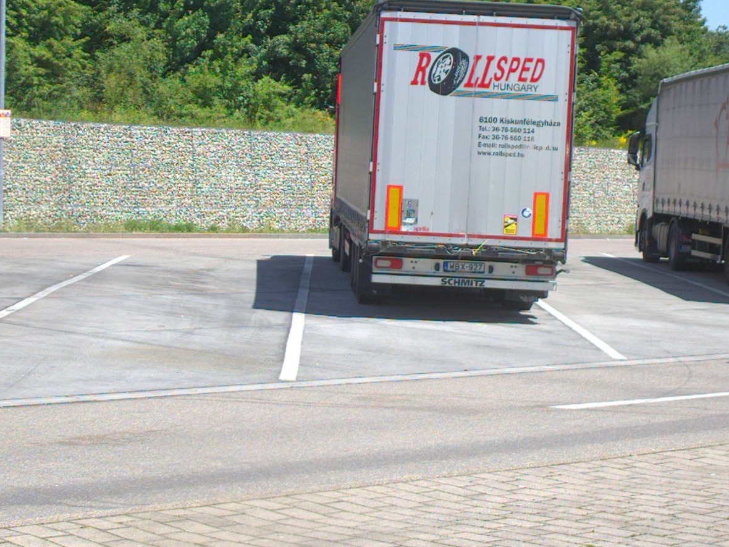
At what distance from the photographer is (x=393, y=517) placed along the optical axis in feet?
31.4

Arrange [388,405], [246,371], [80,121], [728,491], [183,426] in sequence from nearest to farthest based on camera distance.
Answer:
[728,491] → [183,426] → [388,405] → [246,371] → [80,121]

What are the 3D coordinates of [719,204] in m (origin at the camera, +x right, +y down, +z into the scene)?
(6.72, -1.30, 40.13)

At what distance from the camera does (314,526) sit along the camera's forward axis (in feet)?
30.3

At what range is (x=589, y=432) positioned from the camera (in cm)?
1443

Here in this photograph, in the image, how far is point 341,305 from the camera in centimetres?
2857

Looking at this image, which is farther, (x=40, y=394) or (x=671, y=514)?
(x=40, y=394)

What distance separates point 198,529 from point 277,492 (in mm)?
2172

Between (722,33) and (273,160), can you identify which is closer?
(273,160)

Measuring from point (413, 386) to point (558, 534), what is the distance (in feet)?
30.9

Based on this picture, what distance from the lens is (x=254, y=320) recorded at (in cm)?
2533

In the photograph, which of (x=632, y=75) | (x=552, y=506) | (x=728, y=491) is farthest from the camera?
(x=632, y=75)

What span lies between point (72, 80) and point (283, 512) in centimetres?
4485

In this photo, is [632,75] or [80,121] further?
[632,75]

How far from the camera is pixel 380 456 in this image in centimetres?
1288

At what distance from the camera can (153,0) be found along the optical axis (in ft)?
184

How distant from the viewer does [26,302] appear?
87.3 ft

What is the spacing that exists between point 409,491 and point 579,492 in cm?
88

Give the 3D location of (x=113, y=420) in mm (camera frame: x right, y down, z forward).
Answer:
(-1798, 1050, 15190)

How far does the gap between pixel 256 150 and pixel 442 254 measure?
26.6 metres

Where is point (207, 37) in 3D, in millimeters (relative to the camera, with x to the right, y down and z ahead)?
(-4211, -6272, 56564)

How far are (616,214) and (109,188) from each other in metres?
19.5

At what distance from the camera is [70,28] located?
5293 cm
